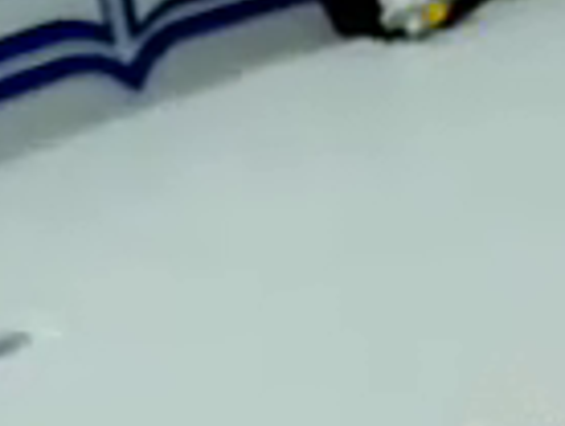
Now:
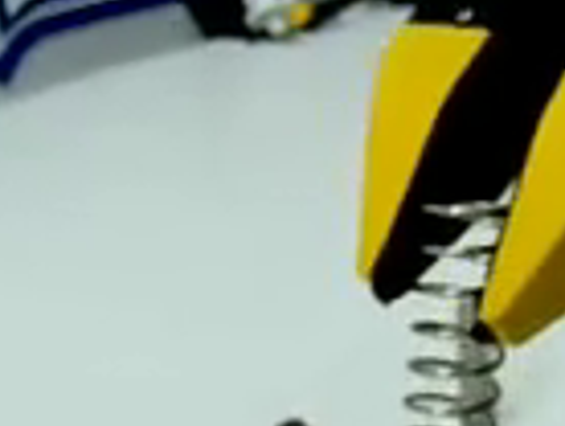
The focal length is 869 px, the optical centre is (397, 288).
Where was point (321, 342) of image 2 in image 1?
[481, 348]
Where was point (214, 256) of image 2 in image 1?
[367, 271]
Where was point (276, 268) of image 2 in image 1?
[430, 283]
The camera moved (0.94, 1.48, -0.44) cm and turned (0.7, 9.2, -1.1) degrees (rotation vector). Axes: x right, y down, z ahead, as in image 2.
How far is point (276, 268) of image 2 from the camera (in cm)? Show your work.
In image 1: (430, 283)
Lens distortion: small
Corrected for the turn = (430, 283) rotated by (-0.7, -9.2, 1.1) degrees = (290, 293)
Parallax in y = 293 - 268 = 25 px
Pixels from centre = 293 - 288 = 5 px
Depth = (focal length * move down - pixels from centre * move ahead) / parallax = (869 * 1.48 - 5 * (-0.44)) / 25 = (1286.12 - (-2.2)) / 25 = 1288.32 / 25 = 51.5 cm
